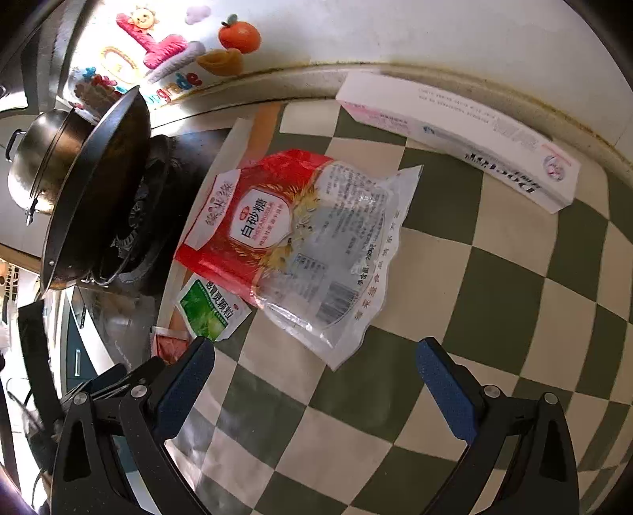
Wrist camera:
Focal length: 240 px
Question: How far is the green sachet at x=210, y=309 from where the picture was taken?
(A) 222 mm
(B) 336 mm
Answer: A

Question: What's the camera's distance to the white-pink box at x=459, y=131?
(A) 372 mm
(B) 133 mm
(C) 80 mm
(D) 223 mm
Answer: B

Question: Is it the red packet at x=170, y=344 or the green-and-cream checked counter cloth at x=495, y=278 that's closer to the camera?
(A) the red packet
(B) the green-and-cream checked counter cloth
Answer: B

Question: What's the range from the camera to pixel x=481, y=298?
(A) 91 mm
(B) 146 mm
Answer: B

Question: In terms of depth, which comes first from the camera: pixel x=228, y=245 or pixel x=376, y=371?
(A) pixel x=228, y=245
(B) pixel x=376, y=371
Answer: B

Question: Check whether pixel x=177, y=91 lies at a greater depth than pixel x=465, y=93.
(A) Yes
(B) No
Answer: A

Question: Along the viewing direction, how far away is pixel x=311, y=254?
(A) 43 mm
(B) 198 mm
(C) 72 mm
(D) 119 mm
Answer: B

